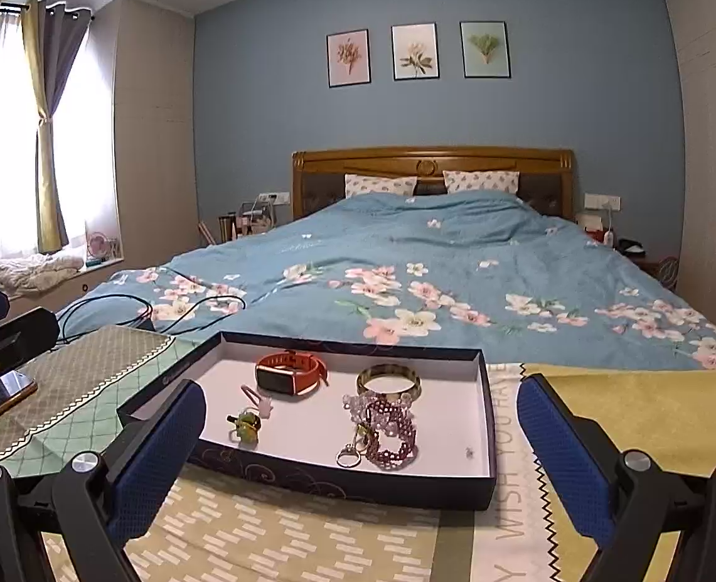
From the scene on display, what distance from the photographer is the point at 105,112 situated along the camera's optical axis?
1.95m

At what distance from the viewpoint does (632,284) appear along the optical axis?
890 millimetres

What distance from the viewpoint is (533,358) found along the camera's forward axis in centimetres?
54.2

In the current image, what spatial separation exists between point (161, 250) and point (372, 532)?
2803mm

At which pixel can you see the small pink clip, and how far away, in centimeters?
(259,403), 33.3 centimeters

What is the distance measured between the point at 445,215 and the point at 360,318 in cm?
134.0

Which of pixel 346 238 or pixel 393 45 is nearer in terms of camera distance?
pixel 346 238

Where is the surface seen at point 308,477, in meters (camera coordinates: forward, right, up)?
(0.230, -0.032, -0.122)

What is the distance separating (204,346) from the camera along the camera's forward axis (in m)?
0.40

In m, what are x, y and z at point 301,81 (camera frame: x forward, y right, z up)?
(2.354, -0.391, 1.431)

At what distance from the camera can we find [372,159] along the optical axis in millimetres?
2292

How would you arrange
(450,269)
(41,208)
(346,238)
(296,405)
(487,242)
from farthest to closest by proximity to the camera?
1. (41,208)
2. (487,242)
3. (346,238)
4. (450,269)
5. (296,405)

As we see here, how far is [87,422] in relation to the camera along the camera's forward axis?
0.29 m

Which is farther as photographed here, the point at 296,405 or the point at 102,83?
the point at 102,83

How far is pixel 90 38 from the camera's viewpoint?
183.7 centimetres

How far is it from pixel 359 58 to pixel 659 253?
2.37 metres

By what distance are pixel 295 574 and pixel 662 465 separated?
27.0 cm

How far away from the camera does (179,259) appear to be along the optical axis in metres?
1.32
